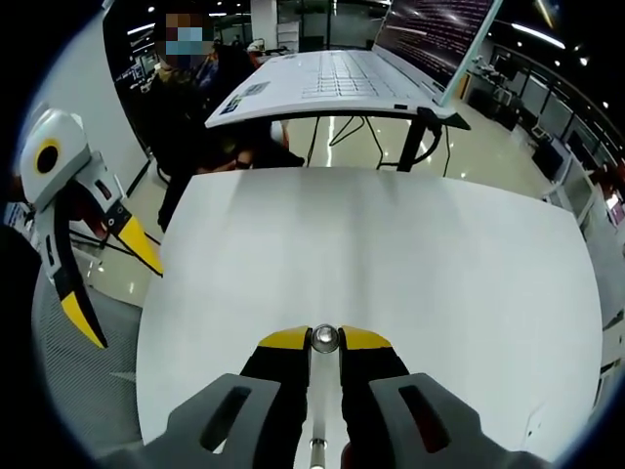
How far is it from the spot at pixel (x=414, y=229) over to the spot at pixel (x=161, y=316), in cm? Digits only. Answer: 34.9
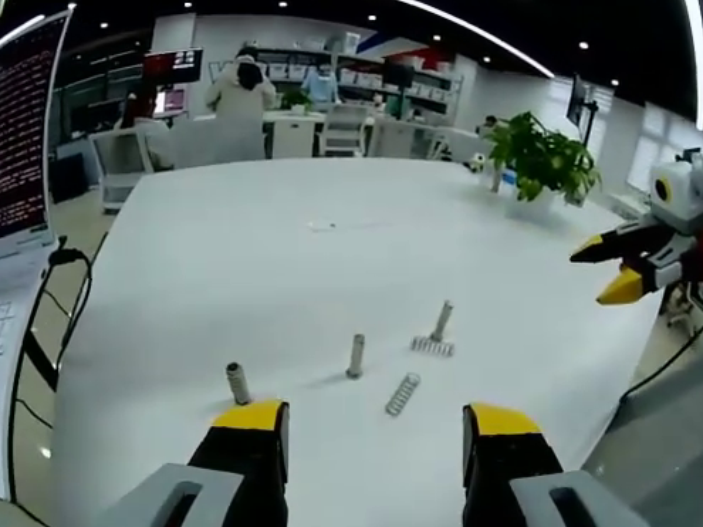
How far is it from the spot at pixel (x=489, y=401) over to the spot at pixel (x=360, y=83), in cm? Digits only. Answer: 598.3
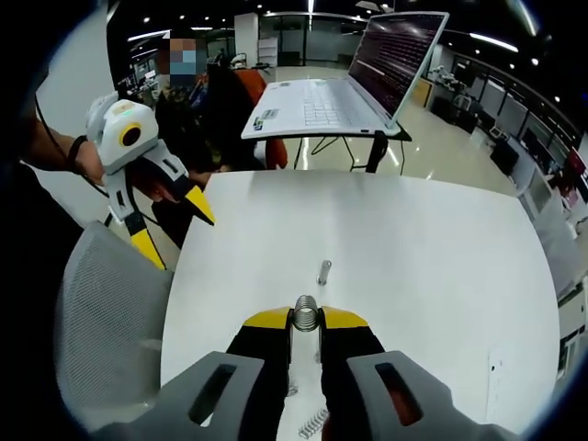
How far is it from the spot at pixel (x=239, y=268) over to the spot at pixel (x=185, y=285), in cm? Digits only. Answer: 9.9
